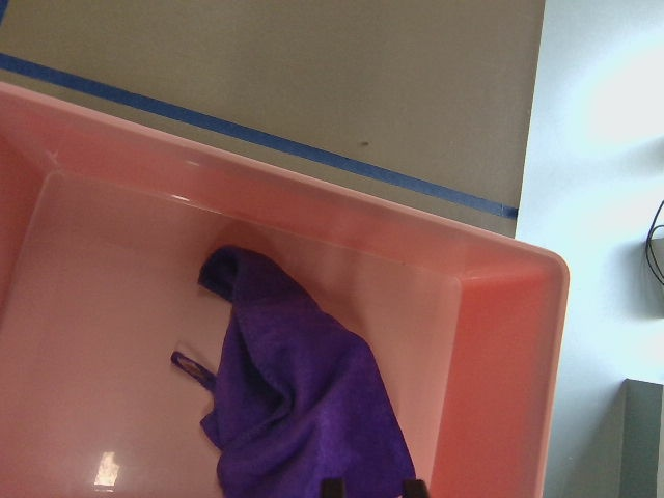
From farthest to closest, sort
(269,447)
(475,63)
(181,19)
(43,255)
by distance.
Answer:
(475,63)
(181,19)
(43,255)
(269,447)

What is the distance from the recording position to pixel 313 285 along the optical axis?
340 mm

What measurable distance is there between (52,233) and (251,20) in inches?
8.13

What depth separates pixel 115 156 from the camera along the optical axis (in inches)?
10.24

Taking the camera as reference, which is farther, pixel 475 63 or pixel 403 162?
pixel 475 63

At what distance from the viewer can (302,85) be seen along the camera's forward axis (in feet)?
1.186

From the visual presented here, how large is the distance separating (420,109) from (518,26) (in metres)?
0.128

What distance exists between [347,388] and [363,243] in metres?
0.098

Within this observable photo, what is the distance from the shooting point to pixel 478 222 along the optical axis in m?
0.382

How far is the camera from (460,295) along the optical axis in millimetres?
368

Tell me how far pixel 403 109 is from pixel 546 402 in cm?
23.4

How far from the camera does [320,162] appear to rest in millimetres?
357

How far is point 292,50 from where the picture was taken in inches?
14.29

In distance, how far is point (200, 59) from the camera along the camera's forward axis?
1.132 ft

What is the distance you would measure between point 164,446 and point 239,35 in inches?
11.41

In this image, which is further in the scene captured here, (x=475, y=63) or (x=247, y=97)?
(x=475, y=63)

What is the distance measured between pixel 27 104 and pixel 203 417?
0.207 metres

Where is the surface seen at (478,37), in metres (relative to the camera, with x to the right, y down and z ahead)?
(0.123, -0.178, 0.406)

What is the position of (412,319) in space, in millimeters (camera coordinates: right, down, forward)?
(59, 53, 356)

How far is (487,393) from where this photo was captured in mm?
319

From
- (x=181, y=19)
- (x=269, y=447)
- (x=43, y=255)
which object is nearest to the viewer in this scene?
(x=269, y=447)

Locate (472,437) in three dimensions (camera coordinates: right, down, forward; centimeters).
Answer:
(9.3, 12.7, 32.0)
